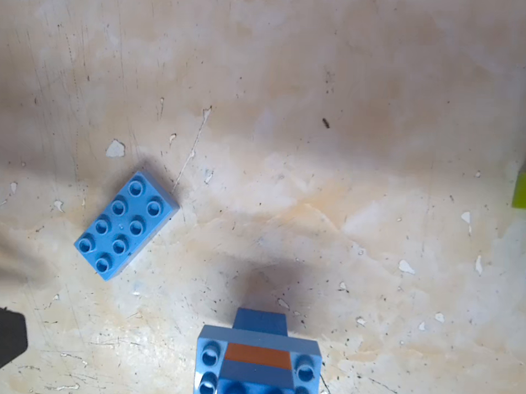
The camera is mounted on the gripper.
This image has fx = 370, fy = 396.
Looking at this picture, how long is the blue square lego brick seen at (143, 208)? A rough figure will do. Somewhere around 66mm.
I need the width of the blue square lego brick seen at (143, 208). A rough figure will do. Best guess: 33mm.
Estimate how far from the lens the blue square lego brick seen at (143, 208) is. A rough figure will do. I'd say 231mm.
